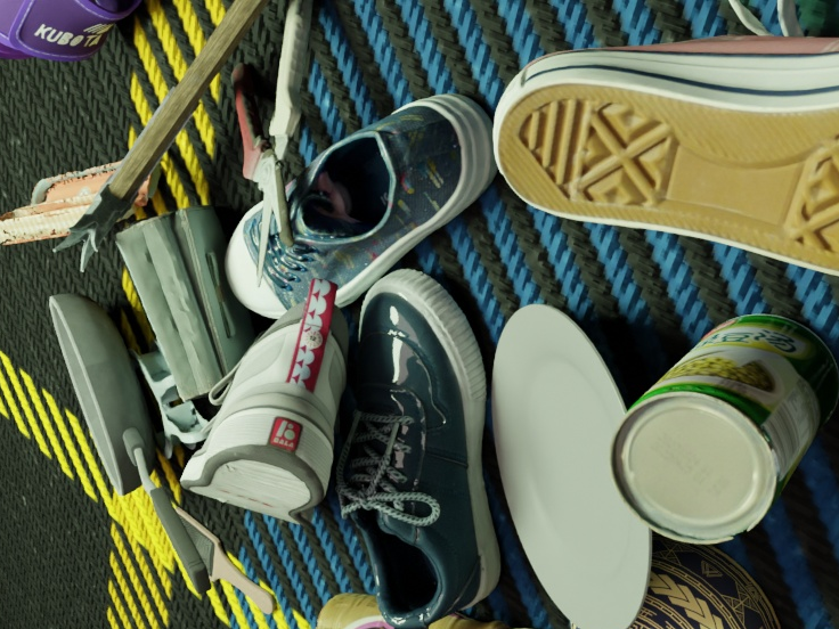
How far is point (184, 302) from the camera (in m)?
0.71
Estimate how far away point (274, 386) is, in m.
0.66
